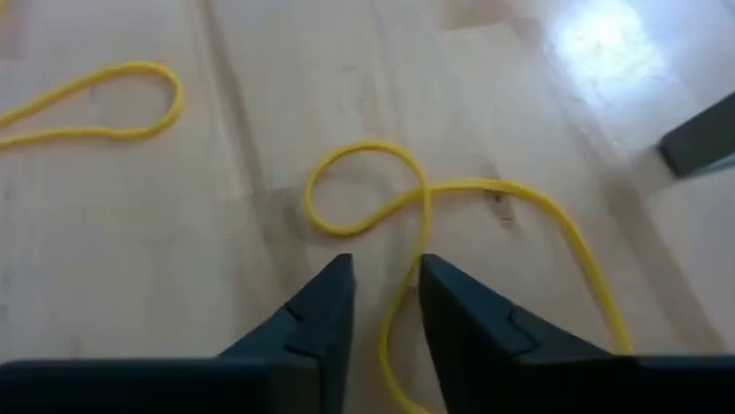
[request] Would you say the point at (729, 370) is behind the point at (46, 42), depth-wise, from the camera's view? Reply YES or NO.
[reply] NO.
[request] Which lies at a shorter distance from the camera: the point at (267, 70) or the point at (548, 15)?
[reply] The point at (267, 70).
[request] How far does the point at (367, 328) lie from the point of view of this shot?
[reply] About 4.0 in.
